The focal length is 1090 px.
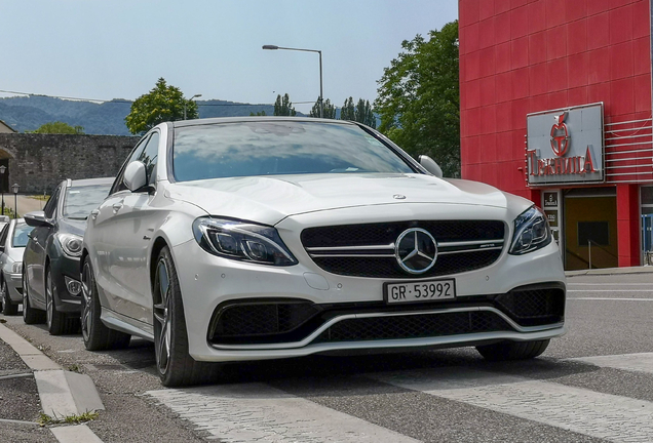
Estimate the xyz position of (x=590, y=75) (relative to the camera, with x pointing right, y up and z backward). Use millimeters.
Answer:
(8695, 4812, -35719)

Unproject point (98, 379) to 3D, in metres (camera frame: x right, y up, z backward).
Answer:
(-1.34, -0.93, -6.36)

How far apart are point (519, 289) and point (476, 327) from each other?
0.99ft

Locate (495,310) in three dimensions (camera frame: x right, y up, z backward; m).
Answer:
(0.87, -0.46, -5.58)

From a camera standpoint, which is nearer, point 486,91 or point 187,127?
point 187,127

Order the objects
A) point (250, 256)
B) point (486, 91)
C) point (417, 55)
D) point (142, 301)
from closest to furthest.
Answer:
point (250, 256)
point (142, 301)
point (486, 91)
point (417, 55)

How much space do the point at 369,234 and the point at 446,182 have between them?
1075mm

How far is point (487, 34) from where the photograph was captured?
136 feet

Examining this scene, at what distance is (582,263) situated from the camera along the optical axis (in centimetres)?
3906

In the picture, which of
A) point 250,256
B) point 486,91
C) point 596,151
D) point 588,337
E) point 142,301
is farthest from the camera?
point 486,91

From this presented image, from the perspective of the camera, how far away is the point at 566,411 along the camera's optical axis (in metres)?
4.46

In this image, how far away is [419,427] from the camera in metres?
4.26

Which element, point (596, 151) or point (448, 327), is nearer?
point (448, 327)

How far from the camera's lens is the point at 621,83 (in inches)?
1355

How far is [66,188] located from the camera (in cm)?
1212

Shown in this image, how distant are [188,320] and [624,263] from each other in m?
31.4

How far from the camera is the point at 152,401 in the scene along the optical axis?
5270 millimetres

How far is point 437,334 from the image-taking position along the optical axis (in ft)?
18.1

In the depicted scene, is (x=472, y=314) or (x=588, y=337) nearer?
(x=472, y=314)

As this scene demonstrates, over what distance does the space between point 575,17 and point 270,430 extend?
33877 mm

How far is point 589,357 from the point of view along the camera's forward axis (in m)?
6.32

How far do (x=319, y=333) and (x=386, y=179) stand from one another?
48.1 inches

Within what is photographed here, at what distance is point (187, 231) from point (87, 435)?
1.40 metres
